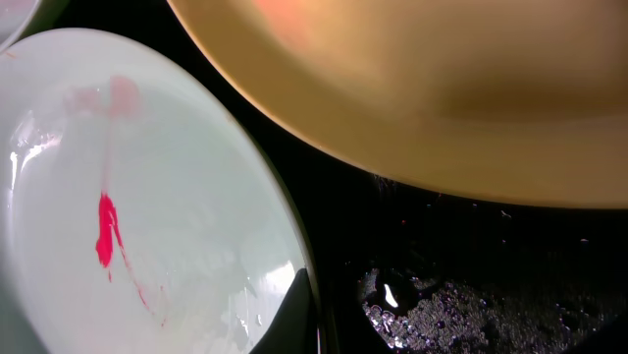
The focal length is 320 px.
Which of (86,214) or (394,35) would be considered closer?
(394,35)

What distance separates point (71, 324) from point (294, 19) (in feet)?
0.557

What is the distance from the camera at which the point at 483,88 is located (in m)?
0.072

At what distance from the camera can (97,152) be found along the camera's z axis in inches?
4.82

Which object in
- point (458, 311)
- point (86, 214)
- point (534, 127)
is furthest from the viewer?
point (86, 214)

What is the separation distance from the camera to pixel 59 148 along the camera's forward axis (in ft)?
0.422

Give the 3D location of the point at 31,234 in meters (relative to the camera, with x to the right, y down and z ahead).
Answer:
(-0.128, 0.027, 0.145)

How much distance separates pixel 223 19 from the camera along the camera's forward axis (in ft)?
0.282

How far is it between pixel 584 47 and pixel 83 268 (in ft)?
0.608

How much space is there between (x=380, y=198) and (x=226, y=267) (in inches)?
2.32

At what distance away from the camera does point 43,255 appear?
14.5cm

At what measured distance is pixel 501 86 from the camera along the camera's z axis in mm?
71

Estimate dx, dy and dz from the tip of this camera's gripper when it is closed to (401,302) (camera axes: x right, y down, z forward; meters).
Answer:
(0.029, 0.005, 0.005)

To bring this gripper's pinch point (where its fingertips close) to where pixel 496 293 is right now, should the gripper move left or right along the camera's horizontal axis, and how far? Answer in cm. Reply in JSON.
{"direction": "right", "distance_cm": 5.2}

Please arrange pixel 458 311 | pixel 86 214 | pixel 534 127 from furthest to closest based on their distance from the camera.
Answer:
pixel 86 214 > pixel 458 311 > pixel 534 127

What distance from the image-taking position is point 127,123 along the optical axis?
0.114m

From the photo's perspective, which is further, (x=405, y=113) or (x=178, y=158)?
(x=178, y=158)

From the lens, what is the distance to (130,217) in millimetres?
124

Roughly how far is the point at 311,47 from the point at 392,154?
0.038 metres

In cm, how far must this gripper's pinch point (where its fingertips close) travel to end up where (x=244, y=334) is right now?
3.8

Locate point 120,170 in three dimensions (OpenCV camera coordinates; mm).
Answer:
(-73, -2, 120)

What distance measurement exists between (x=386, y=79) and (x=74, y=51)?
11.0cm

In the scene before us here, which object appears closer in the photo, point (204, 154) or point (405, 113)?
point (405, 113)

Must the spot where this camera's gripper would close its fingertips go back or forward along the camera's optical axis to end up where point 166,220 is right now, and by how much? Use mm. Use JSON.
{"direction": "forward", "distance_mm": 23}

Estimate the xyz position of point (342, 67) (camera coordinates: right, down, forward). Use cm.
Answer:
(0.8, -2.8, 8.2)

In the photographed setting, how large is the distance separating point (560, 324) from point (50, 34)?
18.5 centimetres

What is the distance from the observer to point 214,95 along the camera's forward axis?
0.343ft
